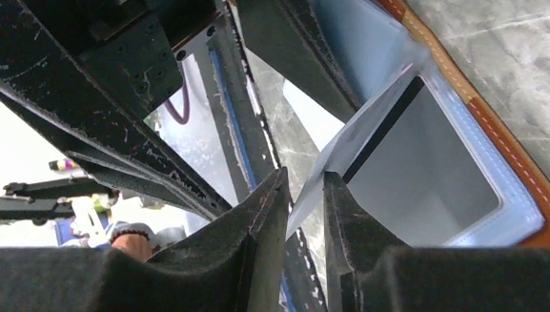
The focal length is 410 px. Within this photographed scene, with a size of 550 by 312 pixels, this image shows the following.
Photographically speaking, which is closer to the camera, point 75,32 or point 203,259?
point 203,259

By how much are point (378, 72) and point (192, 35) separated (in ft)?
0.294

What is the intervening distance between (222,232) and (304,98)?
0.169m

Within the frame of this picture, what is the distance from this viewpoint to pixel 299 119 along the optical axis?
263mm

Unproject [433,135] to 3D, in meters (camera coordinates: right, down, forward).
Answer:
(0.059, -0.008, 0.150)

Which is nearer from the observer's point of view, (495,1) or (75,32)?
(495,1)

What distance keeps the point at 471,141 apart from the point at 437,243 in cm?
4.7

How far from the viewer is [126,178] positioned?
17.7cm

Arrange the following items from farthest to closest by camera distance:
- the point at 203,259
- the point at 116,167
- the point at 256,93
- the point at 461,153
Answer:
the point at 256,93, the point at 116,167, the point at 461,153, the point at 203,259

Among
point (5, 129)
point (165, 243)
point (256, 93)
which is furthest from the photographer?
point (5, 129)

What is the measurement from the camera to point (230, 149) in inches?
15.91

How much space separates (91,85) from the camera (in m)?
0.133

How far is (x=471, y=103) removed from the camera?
0.434ft

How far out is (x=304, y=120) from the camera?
25.6 cm

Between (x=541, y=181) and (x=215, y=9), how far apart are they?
0.157 m

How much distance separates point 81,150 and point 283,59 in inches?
3.59

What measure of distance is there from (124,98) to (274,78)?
0.126 metres

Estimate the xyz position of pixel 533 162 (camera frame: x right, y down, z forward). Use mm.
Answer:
(79, 2, 119)

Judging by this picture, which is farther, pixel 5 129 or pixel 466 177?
pixel 5 129

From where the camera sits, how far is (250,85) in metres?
0.333

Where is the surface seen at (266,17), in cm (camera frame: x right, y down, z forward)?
(-0.4, -5.9, 17.6)

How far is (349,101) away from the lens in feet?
0.577

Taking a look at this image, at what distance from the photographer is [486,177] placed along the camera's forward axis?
0.131m
